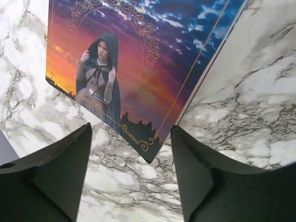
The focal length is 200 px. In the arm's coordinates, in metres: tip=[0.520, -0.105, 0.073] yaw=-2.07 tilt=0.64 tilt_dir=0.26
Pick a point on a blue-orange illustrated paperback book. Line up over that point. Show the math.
Blue-orange illustrated paperback book: pixel (144, 57)
Spot straight below the gripper: (141, 119)
Error right in the picture ≈ 0.002 m
Error up in the picture ≈ 0.051 m
Picture right, in the arm's axes = (cos(yaw), sin(yaw)) = (cos(-2.07), sin(-2.07)) = (-0.479, -0.878)
Picture up, in the arm's axes = (-sin(yaw), cos(yaw)) = (0.878, -0.479)
Move = error right * picture right + error up * picture up = 0.002 * (-0.479, -0.878) + 0.051 * (0.878, -0.479) = (0.044, -0.026) m
New position = tip + move = (0.520, -0.105) + (0.044, -0.026) = (0.564, -0.131) m
Length of the move = sqrt(0.044^2 + (-0.026)^2) = 0.051 m
Already lined up (within 0.02 m)? 0.051 >= 0.02, so no
